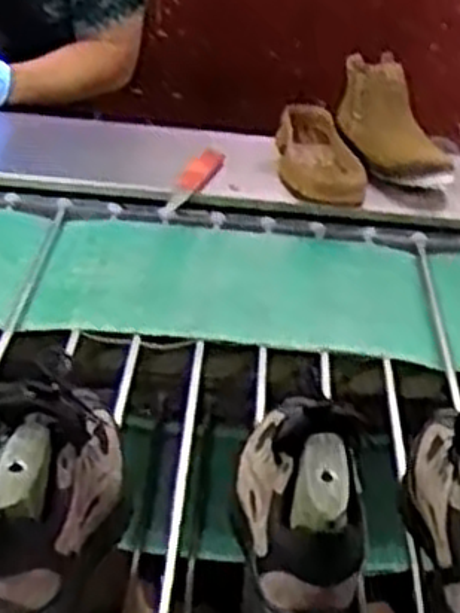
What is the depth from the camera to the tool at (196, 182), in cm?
153.8
